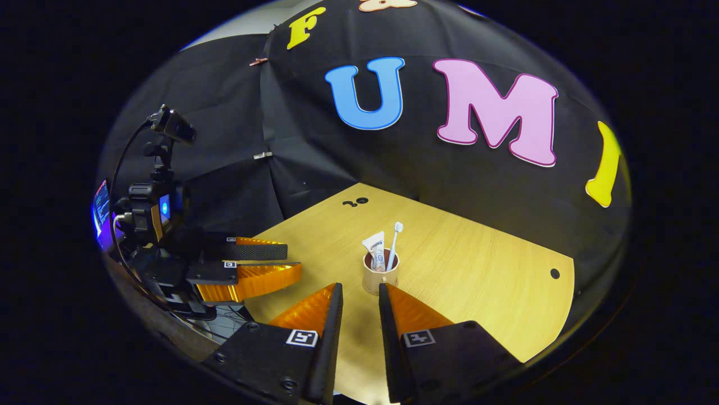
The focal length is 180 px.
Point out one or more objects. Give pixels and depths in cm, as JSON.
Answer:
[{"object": "beige cup", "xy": [380, 279], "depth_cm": 34.5}, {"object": "wooden table", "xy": [477, 281], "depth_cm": 37.0}, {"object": "toothpaste tube", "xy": [377, 250], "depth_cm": 33.2}]

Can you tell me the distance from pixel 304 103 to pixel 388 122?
0.437m

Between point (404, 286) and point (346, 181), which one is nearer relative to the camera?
point (404, 286)

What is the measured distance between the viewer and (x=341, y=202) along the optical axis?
0.811m

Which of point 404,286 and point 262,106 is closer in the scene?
point 404,286

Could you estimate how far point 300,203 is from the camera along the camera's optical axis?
108.5 cm

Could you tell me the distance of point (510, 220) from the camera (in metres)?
0.463

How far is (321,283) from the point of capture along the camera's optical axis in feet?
1.430

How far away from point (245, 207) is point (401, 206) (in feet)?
2.789

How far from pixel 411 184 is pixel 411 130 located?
24.6 cm

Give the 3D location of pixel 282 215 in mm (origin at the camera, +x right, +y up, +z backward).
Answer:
(-489, -58, -1073)

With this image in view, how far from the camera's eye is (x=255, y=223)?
973mm

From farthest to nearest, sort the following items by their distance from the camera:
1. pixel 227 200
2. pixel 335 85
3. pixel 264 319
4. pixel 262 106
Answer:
pixel 227 200
pixel 262 106
pixel 335 85
pixel 264 319

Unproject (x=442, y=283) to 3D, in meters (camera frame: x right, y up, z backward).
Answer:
(0.213, -0.221, -0.390)

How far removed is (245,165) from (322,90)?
56.5 cm

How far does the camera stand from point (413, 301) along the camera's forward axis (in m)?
0.109

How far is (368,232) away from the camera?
0.608m

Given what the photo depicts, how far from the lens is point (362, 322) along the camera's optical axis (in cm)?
32.2
